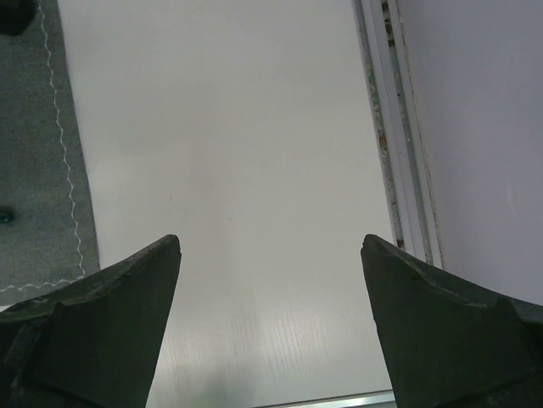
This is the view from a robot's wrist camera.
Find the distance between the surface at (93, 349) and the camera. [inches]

3.0 in.

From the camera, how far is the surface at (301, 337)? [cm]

Maybe 37.4 cm.

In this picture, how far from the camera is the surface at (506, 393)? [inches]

About 2.5 in.

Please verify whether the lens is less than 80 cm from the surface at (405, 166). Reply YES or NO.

YES

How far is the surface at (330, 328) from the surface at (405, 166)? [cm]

I get 21.3 cm.

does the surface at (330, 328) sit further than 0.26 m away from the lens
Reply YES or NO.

YES

